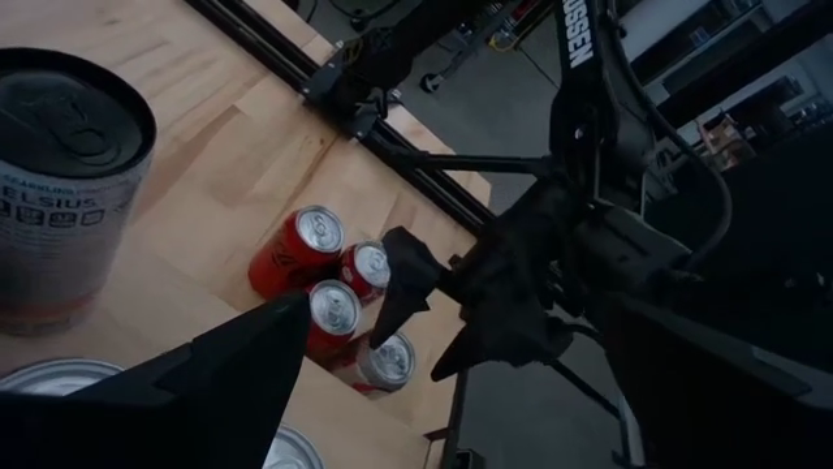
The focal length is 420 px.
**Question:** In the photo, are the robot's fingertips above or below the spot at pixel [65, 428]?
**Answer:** In the photo, the robot's fingertips are above the spot at pixel [65, 428].

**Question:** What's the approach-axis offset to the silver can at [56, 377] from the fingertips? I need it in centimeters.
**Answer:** 1.6 cm in the pointing direction.

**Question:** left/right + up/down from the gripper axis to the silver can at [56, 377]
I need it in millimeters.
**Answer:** You'd move 129 mm to the left and 34 mm down.

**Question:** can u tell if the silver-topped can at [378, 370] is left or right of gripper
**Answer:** left

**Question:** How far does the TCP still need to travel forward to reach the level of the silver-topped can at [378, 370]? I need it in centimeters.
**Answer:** About 22.1 cm.

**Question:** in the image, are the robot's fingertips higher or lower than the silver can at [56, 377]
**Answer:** In the image, the robot's fingertips appear higher than the silver can at [56, 377].

